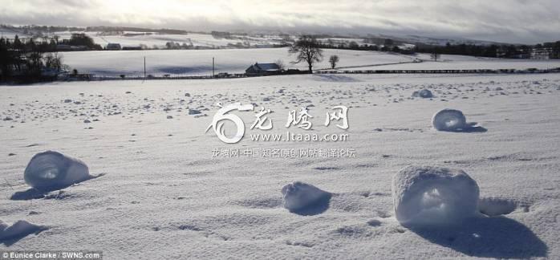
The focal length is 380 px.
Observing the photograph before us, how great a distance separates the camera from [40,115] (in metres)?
10.9

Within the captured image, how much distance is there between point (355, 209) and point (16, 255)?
2341 millimetres

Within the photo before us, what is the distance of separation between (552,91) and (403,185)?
1345 centimetres

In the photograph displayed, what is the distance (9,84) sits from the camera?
40062mm

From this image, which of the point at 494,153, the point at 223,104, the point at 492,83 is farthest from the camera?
the point at 492,83

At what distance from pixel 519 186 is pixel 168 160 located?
367cm

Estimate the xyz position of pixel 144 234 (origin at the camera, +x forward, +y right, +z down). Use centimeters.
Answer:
(265, -94, 73)

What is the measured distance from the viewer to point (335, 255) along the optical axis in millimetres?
2332

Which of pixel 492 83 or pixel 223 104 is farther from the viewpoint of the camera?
pixel 492 83

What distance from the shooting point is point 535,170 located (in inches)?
146

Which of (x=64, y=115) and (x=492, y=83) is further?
(x=492, y=83)

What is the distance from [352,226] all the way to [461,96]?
11.3 meters

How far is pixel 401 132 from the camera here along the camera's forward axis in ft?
19.7

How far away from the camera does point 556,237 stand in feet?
7.86

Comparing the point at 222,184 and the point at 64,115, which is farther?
the point at 64,115

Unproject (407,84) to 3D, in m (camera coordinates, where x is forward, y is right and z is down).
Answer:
(23.92, 8.01, -2.84)

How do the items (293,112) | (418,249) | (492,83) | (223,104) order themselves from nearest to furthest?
1. (418,249)
2. (293,112)
3. (223,104)
4. (492,83)

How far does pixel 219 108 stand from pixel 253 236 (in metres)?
9.28

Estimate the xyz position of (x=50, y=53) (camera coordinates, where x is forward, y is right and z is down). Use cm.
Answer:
(7012, -4205, -1406)

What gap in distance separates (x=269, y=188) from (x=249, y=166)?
87cm

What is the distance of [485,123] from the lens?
6.56 metres

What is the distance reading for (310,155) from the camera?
486cm

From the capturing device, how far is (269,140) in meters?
5.98
